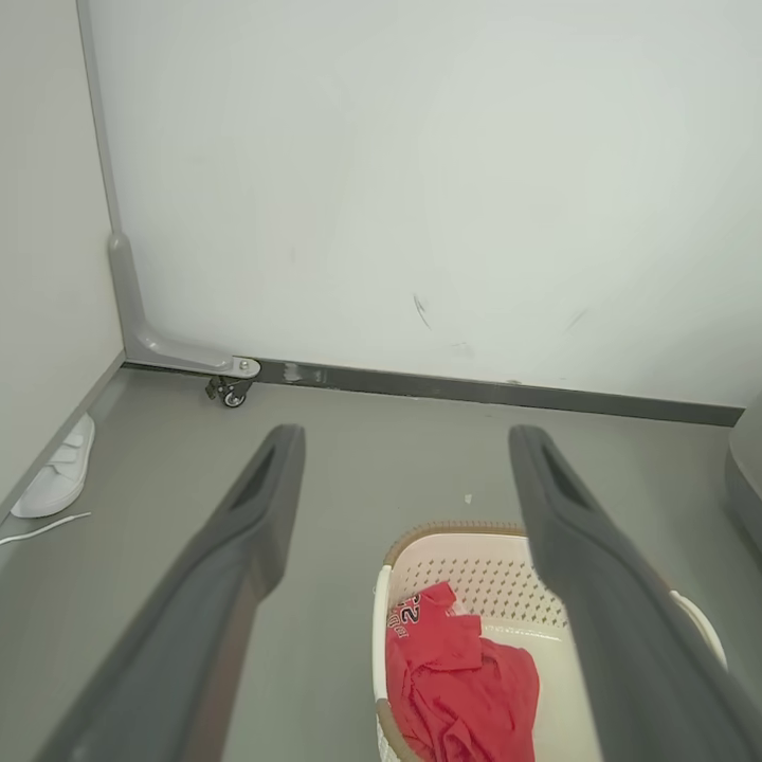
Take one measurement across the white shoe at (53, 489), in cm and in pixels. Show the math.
True size: about 12.2 cm
Endpoints: (32, 518), (92, 440)
Size in the image = sqrt((92 - 32)^2 + (518 - 440)^2) = 98 px
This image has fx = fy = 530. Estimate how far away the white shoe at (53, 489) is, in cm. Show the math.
Depth = focal length * true size / size in the image = 530 * 12.2 / 98 = 66.0 cm
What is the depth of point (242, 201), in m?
0.717
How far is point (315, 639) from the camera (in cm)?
55.3
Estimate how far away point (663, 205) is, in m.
0.739
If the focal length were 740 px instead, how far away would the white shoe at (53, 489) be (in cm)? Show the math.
Depth = focal length * true size / size in the image = 740 * 12.2 / 98 = 92.1 cm
